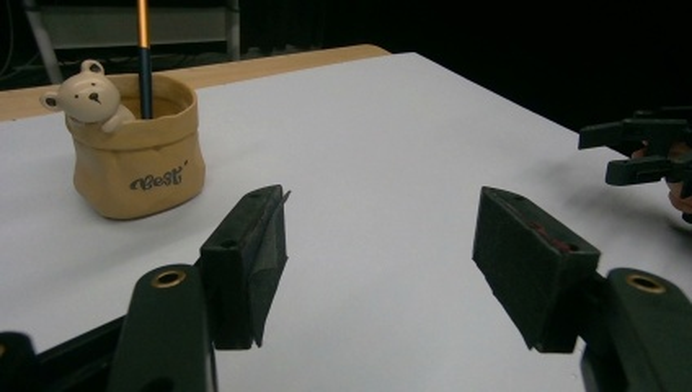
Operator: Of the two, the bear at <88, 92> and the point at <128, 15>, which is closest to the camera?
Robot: The bear at <88, 92> is closer.
